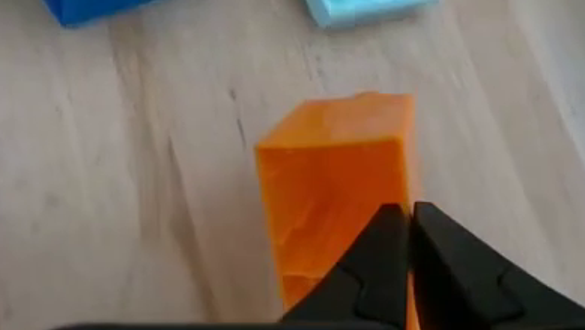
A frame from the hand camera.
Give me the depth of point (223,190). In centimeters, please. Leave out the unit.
15.2
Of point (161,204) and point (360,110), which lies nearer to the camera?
point (360,110)
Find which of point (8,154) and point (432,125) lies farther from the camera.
point (432,125)
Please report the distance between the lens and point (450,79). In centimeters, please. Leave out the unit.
21.0
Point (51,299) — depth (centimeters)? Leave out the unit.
12.7
